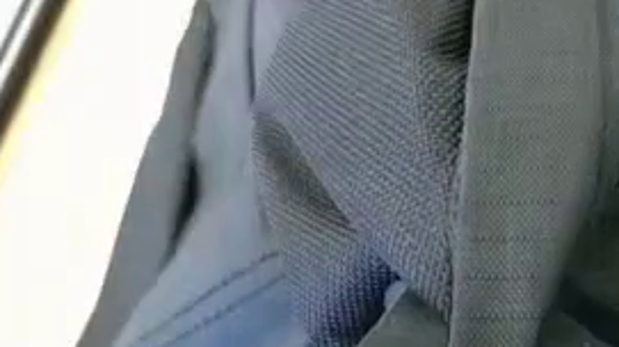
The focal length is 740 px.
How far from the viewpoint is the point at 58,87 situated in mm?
474

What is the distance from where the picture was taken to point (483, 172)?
0.293ft

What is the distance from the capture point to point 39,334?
1.351ft

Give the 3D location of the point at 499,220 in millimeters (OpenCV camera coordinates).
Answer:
(23, 6, 87)

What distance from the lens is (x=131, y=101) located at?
1.505 feet

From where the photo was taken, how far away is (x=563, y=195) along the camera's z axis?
89 mm

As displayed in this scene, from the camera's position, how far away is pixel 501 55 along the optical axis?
0.095 meters

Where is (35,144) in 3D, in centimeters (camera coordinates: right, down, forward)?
(-16.0, -1.7, 46.1)

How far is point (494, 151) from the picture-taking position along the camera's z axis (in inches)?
3.56

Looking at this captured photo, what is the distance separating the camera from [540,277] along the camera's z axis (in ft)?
0.276

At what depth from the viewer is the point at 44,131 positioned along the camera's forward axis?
0.463 m

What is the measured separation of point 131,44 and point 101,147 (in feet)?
0.230

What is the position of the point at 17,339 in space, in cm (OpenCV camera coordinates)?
(-15.4, 8.8, 41.4)
